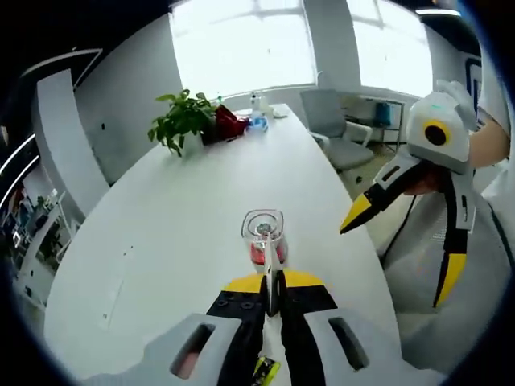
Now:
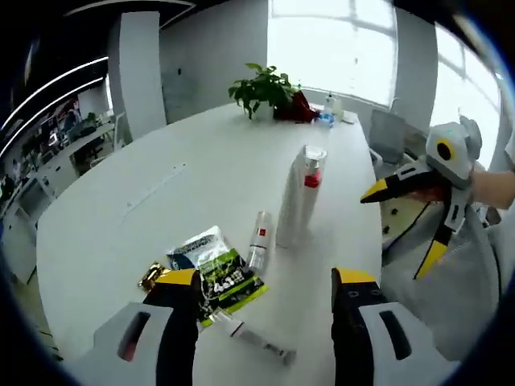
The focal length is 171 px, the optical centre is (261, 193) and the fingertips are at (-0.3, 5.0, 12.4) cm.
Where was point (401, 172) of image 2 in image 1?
[383, 177]
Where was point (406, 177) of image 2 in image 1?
[391, 182]
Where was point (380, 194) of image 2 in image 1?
[362, 216]
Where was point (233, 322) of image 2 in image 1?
out of view
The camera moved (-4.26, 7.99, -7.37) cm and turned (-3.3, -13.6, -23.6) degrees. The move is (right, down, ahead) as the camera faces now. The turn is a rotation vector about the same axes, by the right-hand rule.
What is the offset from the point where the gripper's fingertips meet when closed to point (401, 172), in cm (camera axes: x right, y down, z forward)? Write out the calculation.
Same point in image 1: (383, 177)
Lens distortion: too large to triangulate
Depth by eye ≈ 18.5 cm
Right of the camera ≈ 20.5 cm
Down from the camera ≈ -3.0 cm
From the fingertips = (right, down, depth) - fingertips = (20.5, -3.0, 18.5) - (-0.3, 5.0, 12.4) = (20.8, -8.0, 6.1) cm
Is that point where the fingertips would close? no
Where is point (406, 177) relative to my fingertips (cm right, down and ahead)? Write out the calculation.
Same point in image 1: (391, 182)
Lens distortion: too large to triangulate
Depth by eye ≈ 17.5 cm
Right of the camera ≈ 20.5 cm
Down from the camera ≈ -2.2 cm
From the fingertips = (right, down, depth) - fingertips = (20.5, -2.2, 17.5) - (-0.3, 5.0, 12.4) = (20.8, -7.2, 5.1) cm
Is that point where the fingertips would close? no
